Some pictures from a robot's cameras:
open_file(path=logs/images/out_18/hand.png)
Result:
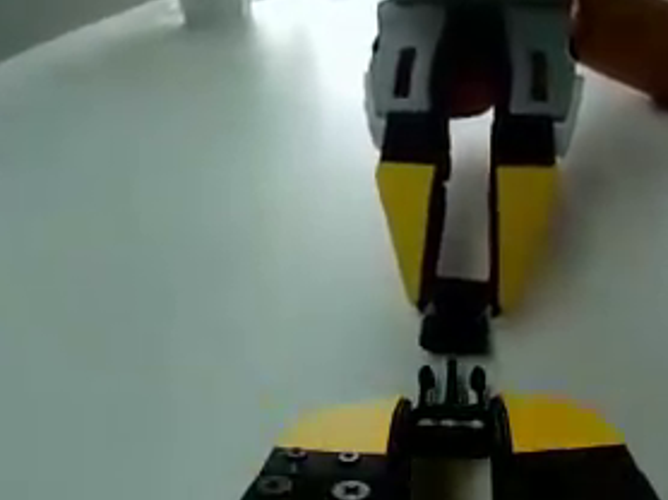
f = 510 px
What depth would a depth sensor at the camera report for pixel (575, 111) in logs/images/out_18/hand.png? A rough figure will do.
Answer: 17 centimeters
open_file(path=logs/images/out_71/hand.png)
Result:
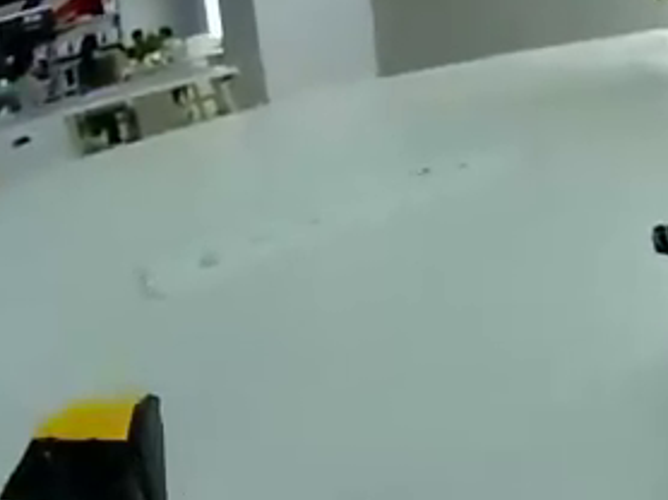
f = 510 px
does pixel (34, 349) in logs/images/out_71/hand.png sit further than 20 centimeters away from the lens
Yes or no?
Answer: yes
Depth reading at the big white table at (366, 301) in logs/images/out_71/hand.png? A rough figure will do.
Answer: 28 centimeters
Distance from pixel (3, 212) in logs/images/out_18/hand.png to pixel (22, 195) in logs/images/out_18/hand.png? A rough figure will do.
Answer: 2 centimeters
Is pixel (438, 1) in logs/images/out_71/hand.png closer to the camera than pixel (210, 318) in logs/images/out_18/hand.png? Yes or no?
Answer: no
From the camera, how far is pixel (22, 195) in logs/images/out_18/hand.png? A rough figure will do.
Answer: 30 centimeters
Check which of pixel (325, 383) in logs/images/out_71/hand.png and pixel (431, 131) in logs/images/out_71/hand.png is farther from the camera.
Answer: pixel (431, 131) in logs/images/out_71/hand.png
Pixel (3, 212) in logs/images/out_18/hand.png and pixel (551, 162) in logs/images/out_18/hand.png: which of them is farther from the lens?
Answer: pixel (3, 212) in logs/images/out_18/hand.png
